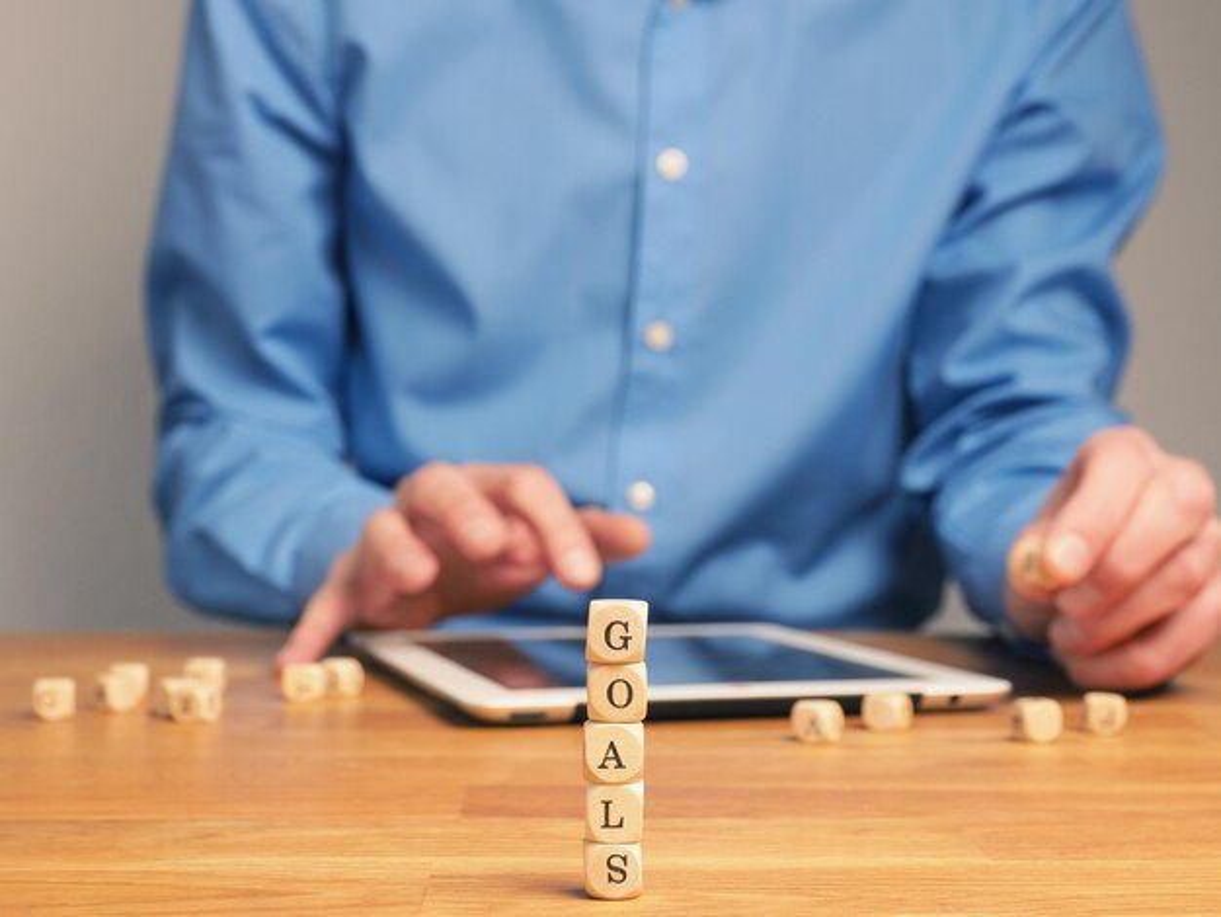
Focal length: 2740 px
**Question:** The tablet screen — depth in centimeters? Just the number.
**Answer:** 113.1

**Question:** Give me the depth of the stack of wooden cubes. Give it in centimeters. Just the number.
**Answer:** 78.6

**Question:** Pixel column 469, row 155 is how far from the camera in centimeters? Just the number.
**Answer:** 149.7

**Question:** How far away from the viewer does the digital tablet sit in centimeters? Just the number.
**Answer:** 109.1

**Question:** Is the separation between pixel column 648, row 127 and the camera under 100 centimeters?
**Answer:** no

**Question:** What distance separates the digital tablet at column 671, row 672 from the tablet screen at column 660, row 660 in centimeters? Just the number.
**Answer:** 4.0

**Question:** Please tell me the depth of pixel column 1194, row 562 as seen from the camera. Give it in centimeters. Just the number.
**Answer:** 112.8

